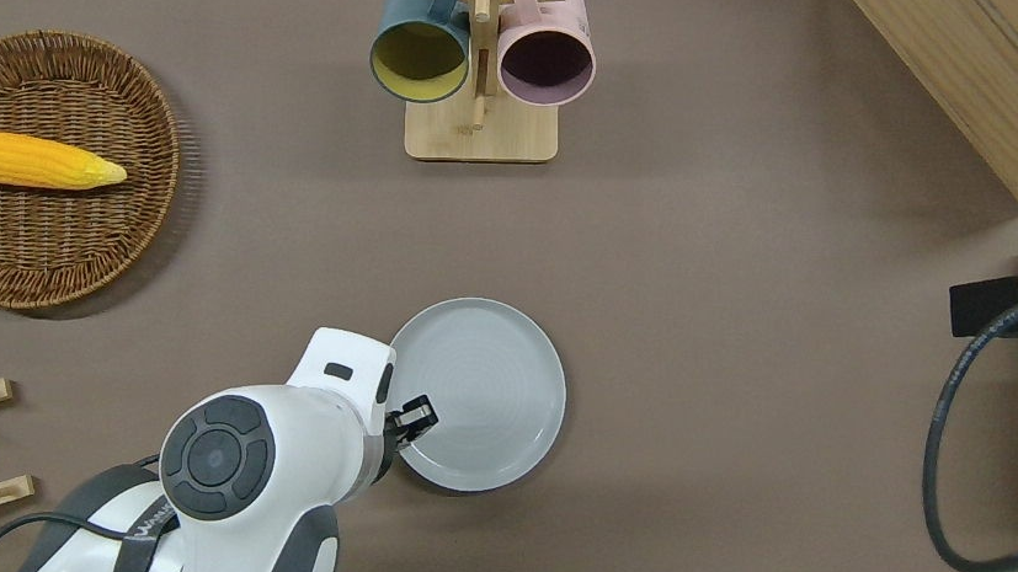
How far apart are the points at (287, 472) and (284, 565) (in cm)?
6.2
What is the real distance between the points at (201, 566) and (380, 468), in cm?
19.7
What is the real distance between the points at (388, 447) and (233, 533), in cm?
20.7
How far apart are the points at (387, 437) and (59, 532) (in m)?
0.237
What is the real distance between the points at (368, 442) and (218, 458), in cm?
14.5
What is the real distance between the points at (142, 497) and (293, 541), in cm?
11.1
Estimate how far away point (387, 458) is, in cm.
68.3
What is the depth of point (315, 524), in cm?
53.2
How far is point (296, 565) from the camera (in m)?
0.517
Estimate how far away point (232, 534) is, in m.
0.485
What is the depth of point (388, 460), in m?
0.691
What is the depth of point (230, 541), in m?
0.488
